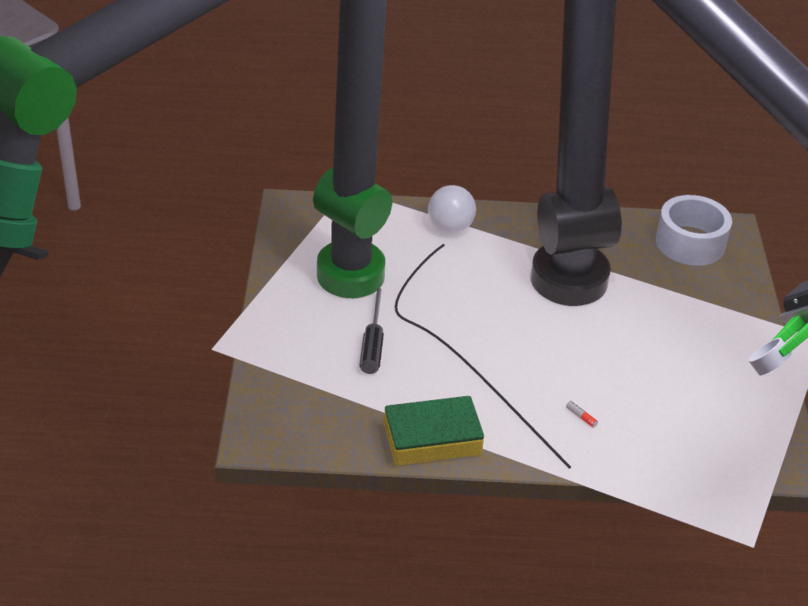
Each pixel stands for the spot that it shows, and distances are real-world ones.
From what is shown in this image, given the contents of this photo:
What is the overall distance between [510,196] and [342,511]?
3.395 ft

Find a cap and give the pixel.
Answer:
[768, 357]

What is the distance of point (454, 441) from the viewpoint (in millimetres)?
1580

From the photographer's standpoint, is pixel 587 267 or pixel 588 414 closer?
pixel 588 414

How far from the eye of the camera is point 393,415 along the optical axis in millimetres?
1604

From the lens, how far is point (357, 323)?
1.769 metres

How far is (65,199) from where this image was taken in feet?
10.321

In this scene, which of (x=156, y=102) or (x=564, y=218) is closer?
(x=564, y=218)

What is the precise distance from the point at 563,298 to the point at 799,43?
2318mm

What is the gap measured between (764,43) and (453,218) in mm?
546

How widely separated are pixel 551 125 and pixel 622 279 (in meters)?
1.654

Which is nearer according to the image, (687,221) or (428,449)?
(428,449)

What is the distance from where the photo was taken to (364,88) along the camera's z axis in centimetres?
161.4

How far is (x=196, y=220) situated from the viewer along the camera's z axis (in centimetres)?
310.8

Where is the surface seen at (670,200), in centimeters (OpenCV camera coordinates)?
(37.2, -14.3, 191.6)

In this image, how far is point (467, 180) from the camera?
3.269 metres

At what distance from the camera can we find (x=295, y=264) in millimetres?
1851

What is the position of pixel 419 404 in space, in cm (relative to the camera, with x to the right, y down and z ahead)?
(1.8, 12.0, 161.9)
